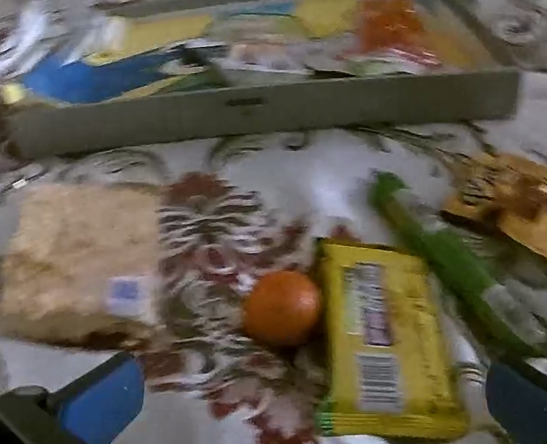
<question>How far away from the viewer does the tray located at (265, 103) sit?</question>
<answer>33.0 cm</answer>
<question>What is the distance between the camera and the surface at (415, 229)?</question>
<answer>27.0 cm</answer>
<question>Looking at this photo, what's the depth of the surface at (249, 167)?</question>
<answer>32.7 cm</answer>
